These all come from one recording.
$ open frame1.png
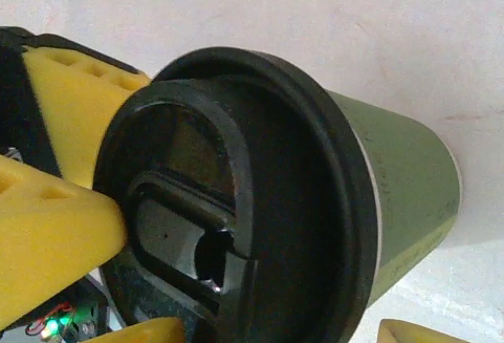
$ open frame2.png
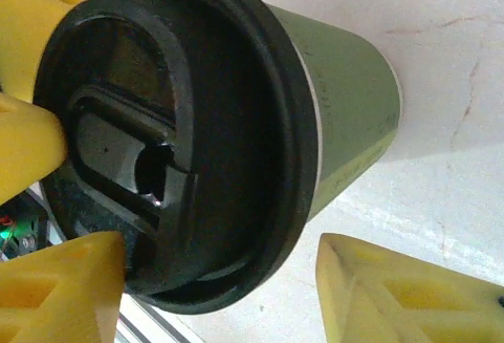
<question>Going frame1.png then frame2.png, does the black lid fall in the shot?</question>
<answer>No</answer>
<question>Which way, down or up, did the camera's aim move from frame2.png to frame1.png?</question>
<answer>Up</answer>
